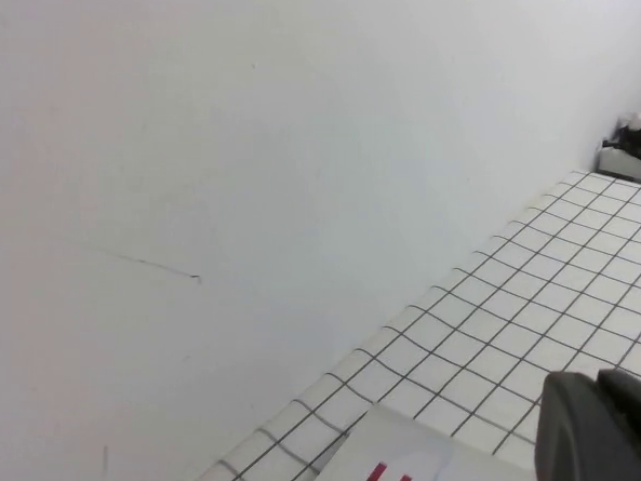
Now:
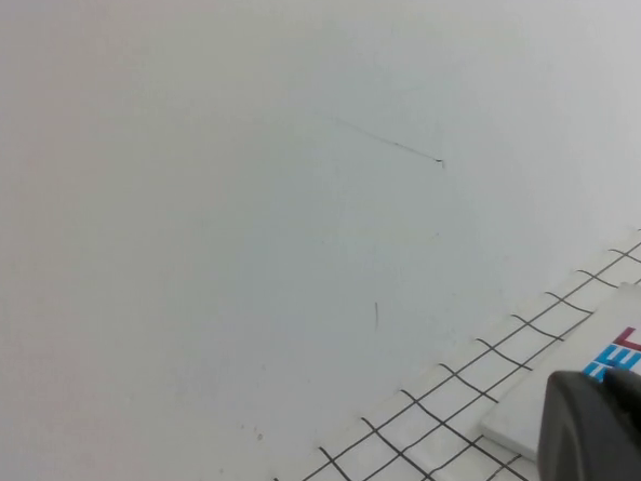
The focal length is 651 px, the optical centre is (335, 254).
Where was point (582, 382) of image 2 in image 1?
on the gripper
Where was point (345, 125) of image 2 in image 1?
[81, 245]
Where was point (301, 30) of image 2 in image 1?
[25, 129]
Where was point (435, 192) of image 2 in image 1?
[189, 312]
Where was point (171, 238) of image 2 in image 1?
out of view
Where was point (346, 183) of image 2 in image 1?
[77, 313]
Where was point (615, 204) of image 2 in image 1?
[369, 303]
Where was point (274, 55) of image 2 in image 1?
out of view
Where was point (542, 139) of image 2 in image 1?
[308, 247]
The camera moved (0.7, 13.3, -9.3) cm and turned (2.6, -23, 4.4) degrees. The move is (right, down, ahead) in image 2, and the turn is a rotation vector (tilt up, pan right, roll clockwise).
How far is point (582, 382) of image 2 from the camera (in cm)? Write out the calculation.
In image 1: it moves with the camera, so can't triangulate
Estimated depth: about 10.5 cm
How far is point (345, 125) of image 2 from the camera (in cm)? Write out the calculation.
In image 1: (81, 245)
Lens distortion: small
With the camera's turn undone = (81, 245) rotated by (-2.6, 23, -4.4) degrees = (355, 283)
Parallax in y = 283 - 125 = 158 px
Pixels from centre = 283 - 254 = 29 px
Depth = (focal length * move down - pixels from centre * move ahead) / parallax = (651 * 13.3 - 29 * (-9.3)) / 158 = (8658.3 - (-269.7)) / 158 = 8928 / 158 = 56.5 cm
